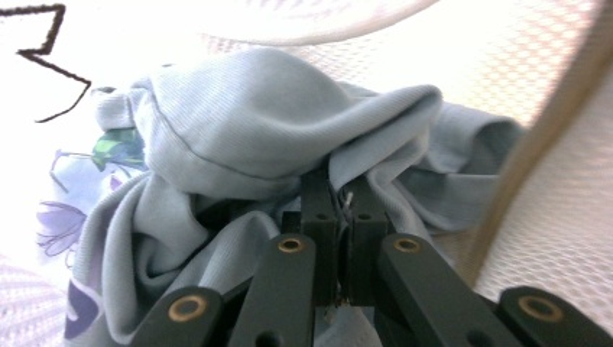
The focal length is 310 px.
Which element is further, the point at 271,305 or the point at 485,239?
the point at 485,239

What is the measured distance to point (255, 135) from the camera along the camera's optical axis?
8.2cm

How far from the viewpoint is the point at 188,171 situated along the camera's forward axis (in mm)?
85

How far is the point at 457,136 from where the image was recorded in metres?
0.128

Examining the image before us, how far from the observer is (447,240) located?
131 millimetres

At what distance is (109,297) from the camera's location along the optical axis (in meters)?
0.083

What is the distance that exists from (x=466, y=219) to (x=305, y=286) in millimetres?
95

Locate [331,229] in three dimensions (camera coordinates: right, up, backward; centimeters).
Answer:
(0.6, -1.3, -7.2)

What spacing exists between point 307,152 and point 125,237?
56 millimetres

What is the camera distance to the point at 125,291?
0.084 m

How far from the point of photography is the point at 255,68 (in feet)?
0.292

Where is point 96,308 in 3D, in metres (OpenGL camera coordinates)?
(-0.062, -0.040, -0.091)

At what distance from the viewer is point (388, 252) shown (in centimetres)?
6.4

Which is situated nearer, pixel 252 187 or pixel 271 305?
pixel 271 305

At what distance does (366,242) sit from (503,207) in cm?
8.6

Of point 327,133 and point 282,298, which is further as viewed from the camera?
point 327,133
